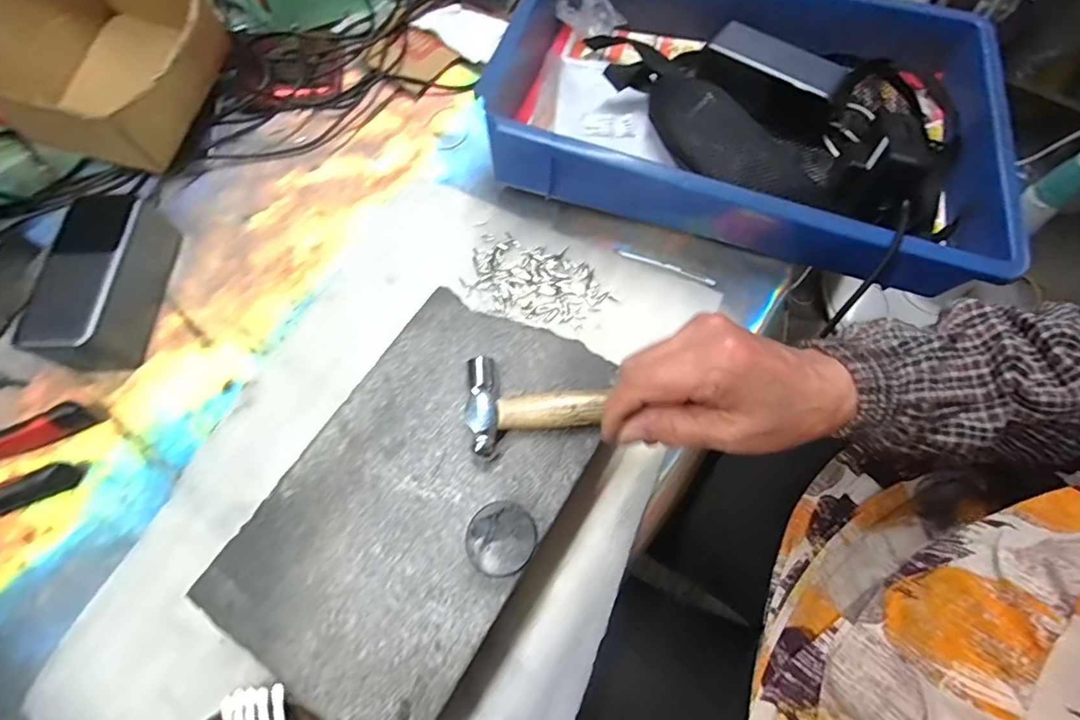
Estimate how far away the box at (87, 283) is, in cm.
39.3
